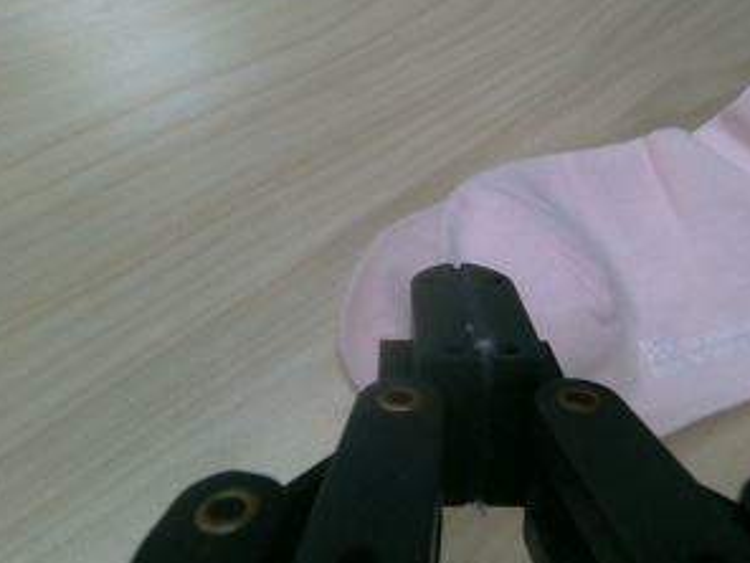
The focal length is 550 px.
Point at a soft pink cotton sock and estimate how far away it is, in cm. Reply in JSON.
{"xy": [718, 254], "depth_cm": 16.8}
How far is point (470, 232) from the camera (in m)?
0.14
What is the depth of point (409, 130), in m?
0.20
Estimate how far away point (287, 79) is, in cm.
19.9
